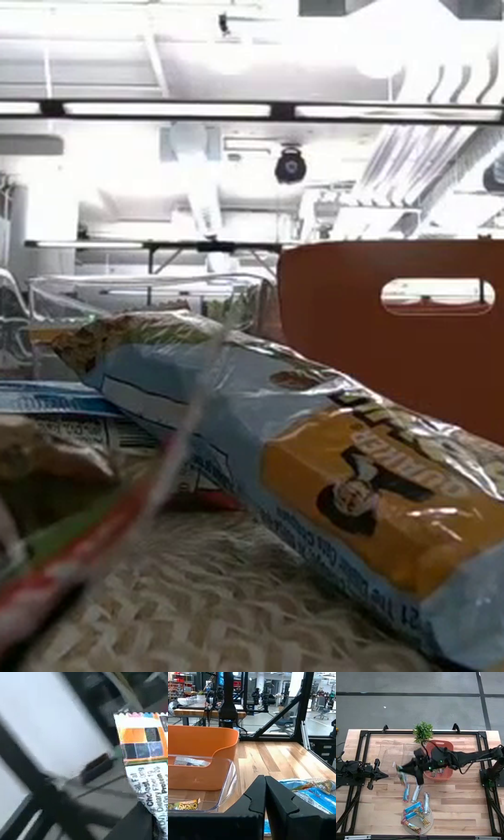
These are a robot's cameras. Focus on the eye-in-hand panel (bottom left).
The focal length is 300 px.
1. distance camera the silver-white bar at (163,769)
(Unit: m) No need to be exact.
0.10 m
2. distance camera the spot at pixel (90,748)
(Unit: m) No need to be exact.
3.37 m
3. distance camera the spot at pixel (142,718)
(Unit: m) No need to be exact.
0.11 m
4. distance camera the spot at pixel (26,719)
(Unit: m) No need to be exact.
3.19 m
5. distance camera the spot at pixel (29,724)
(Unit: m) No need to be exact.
3.21 m
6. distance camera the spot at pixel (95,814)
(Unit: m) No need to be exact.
0.55 m
